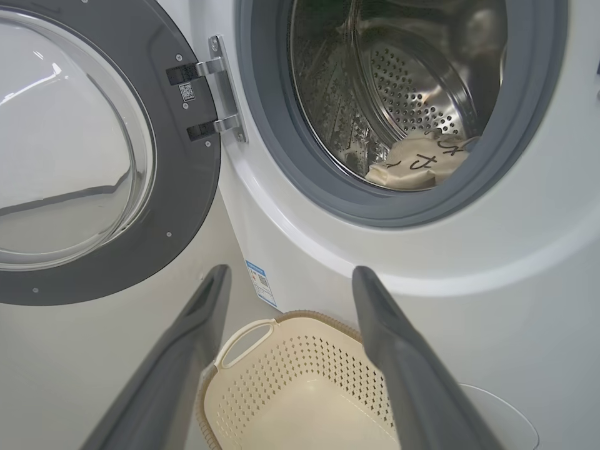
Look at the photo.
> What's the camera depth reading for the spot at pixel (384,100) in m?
Roughly 0.702 metres.
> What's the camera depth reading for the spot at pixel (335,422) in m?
Roughly 0.478 metres.
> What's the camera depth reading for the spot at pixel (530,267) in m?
Roughly 0.261 metres.
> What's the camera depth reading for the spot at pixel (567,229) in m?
Roughly 0.237 metres.
